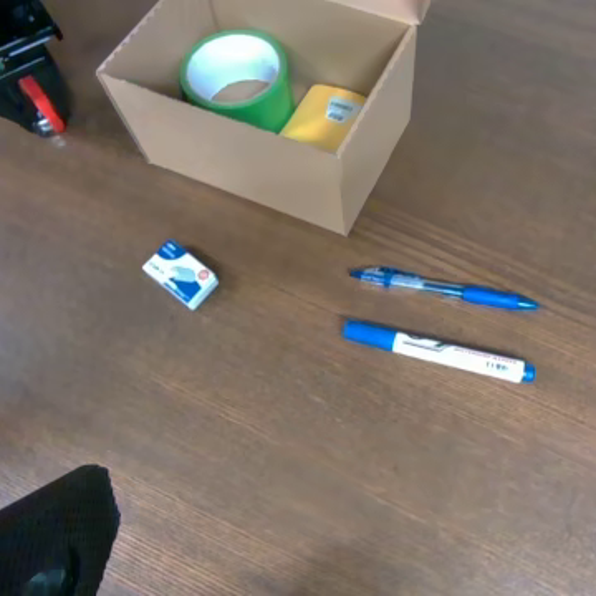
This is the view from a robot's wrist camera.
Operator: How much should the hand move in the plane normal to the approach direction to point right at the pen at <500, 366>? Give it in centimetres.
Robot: Move 8.8 cm to the right and 13.1 cm down.
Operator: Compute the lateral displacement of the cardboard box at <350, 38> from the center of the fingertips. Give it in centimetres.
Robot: Probably 2.1 cm to the left.
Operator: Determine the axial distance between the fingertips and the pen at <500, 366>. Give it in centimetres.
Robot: That'd be 25.3 cm.
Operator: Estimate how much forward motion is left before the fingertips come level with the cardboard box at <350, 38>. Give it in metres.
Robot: About 0.403 m.
